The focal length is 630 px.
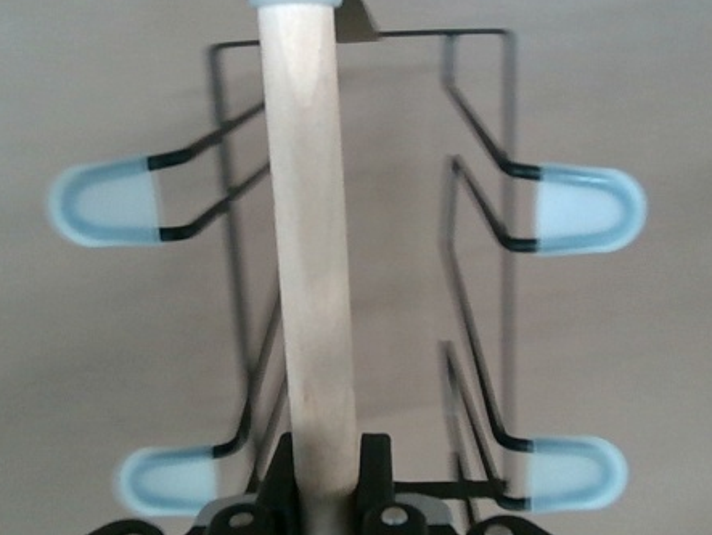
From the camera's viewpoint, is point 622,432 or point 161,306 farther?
point 622,432

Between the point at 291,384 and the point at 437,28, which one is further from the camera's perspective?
the point at 437,28

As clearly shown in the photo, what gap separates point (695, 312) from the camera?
1.445ft

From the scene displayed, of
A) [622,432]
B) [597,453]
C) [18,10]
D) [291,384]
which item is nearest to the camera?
[291,384]

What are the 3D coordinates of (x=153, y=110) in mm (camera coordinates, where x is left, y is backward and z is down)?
(128, -393, -100)

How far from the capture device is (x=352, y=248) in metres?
0.43

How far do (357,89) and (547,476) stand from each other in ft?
0.95

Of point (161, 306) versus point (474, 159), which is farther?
point (161, 306)

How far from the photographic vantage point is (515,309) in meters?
0.44

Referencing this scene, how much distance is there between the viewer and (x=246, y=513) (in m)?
0.12

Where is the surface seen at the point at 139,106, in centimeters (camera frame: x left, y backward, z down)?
(13.7, -39.3, -10.2)

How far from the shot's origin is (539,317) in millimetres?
443

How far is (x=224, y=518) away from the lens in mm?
122

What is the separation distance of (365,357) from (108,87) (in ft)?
0.82

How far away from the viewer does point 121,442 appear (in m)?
0.48

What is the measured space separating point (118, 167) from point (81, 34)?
0.29 metres

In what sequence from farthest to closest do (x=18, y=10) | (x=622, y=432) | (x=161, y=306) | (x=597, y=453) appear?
(x=622, y=432) → (x=161, y=306) → (x=18, y=10) → (x=597, y=453)

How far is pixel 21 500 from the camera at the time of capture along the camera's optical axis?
50.5cm

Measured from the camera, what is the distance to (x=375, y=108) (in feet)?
1.28

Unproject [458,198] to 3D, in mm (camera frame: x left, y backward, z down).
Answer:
(-69, -413, -46)

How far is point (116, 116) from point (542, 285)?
1.003 feet

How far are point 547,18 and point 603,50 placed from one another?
0.04m

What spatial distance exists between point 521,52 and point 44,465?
0.46 m
